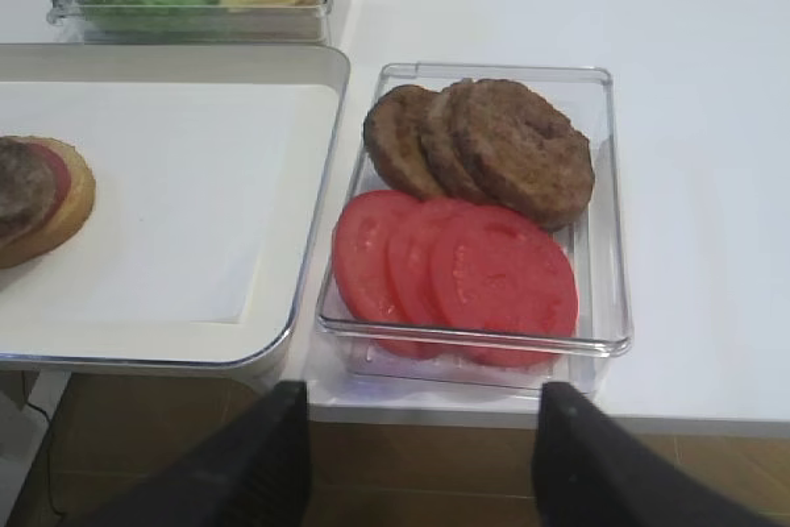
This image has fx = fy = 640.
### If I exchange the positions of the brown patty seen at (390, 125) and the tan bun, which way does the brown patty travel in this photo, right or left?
left

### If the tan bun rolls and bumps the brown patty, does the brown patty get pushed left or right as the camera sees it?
right

